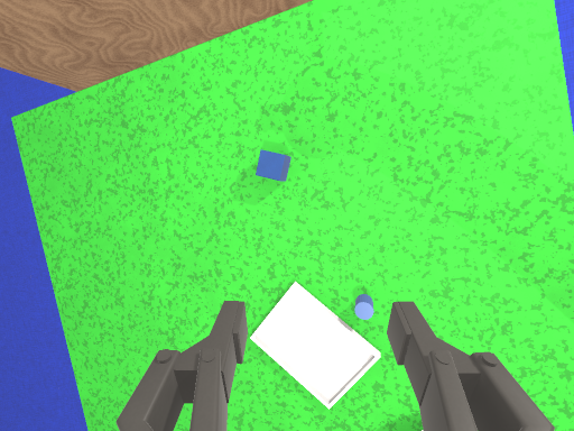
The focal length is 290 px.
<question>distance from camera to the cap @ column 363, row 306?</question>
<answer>About 34.3 cm.</answer>
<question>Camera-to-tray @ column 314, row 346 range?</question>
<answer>About 38.8 cm.</answer>
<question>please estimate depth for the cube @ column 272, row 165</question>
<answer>About 34.8 cm.</answer>
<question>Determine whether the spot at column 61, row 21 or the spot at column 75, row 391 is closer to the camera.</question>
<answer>The spot at column 61, row 21.</answer>
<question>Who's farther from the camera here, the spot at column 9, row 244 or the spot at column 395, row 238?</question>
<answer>The spot at column 9, row 244.</answer>
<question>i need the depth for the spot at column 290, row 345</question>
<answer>About 39.7 cm.</answer>
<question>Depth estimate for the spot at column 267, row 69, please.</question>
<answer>About 37.0 cm.</answer>
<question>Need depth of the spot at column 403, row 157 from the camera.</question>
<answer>About 33.9 cm.</answer>
